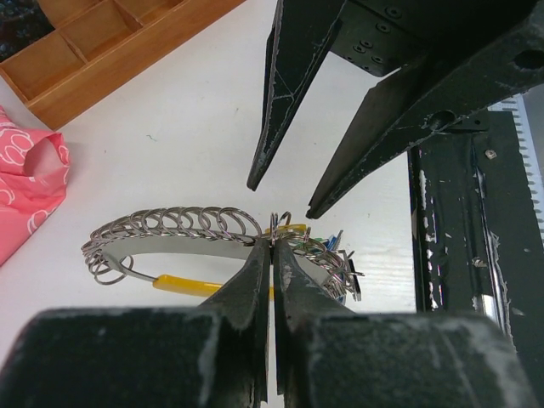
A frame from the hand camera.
Comparing the surface at x=110, y=186 with the surface at x=70, y=70, the nearer to the camera is the surface at x=110, y=186.
Straight-line distance, the surface at x=75, y=74 to the surface at x=256, y=280: 41 cm.
The range from the camera to the surface at x=158, y=45 is 44 cm.
Comparing the surface at x=75, y=74 and the surface at x=422, y=121, the smaller distance from the camera belongs to the surface at x=422, y=121.
In this image, the depth of the surface at x=406, y=80 is roughly 12 cm.
